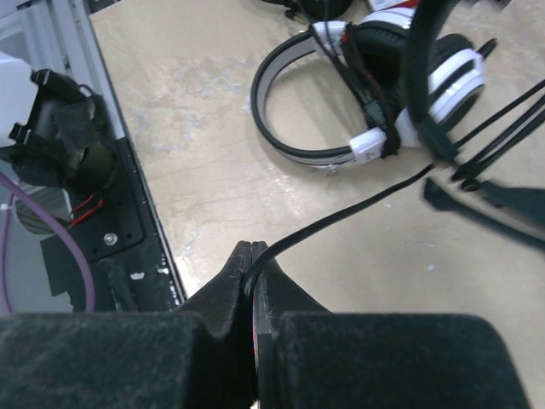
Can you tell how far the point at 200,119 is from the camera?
approximately 17.0 inches

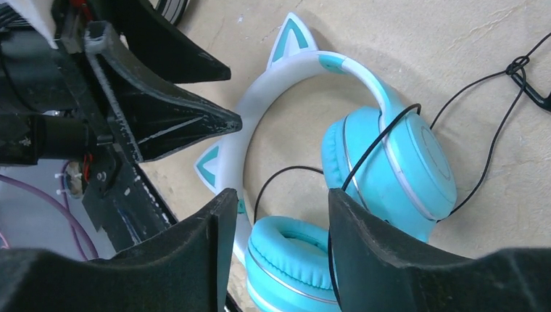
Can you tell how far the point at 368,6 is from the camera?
approximately 9.6 inches

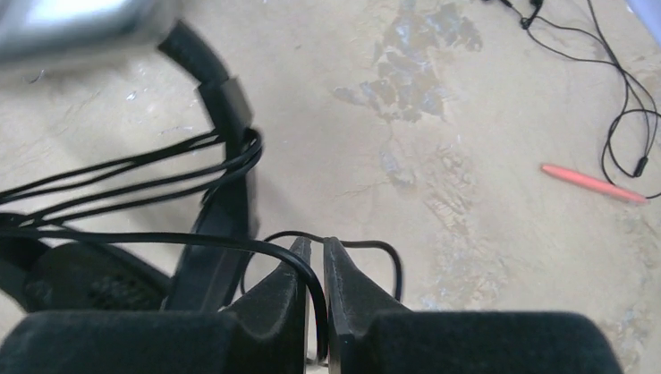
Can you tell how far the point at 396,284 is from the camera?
approximately 15.3 inches

